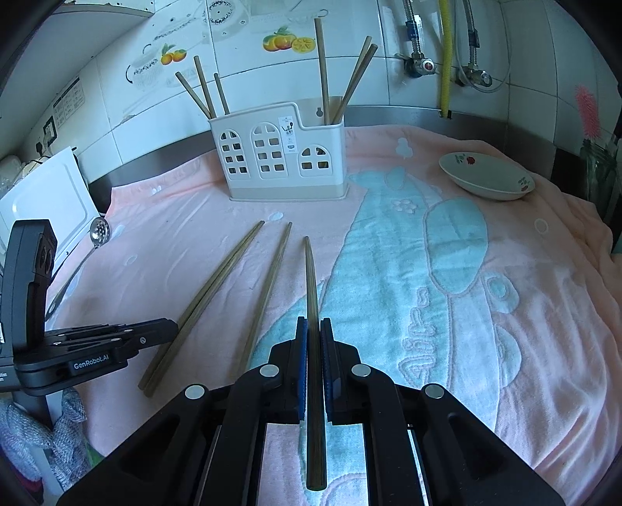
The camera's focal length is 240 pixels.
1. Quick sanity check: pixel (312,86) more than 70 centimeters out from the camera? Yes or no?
no
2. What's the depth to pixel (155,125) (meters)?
0.39 meters
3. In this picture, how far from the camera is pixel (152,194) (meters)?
0.46 meters
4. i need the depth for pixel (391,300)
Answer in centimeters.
19 centimeters
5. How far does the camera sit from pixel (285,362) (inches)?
3 inches
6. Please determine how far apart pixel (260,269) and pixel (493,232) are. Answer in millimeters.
279 millimeters
